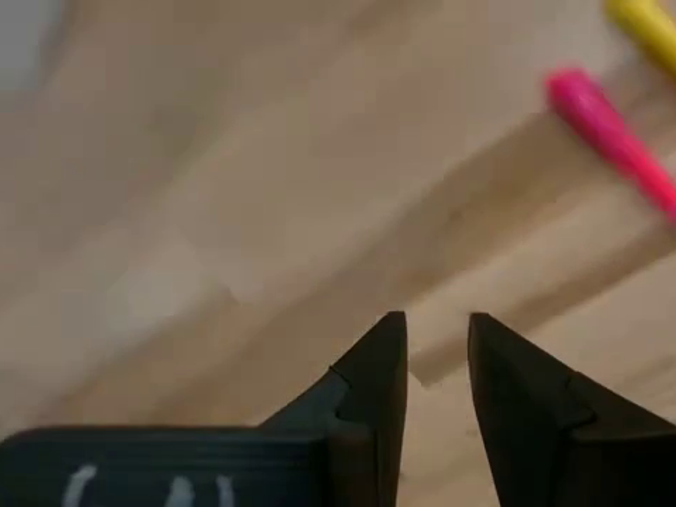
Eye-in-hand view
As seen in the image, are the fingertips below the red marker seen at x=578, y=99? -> yes
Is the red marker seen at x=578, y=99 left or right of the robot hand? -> right
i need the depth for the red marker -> 176 millimetres
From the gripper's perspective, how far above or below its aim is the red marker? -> 53 millimetres up
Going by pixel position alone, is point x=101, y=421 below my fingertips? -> yes
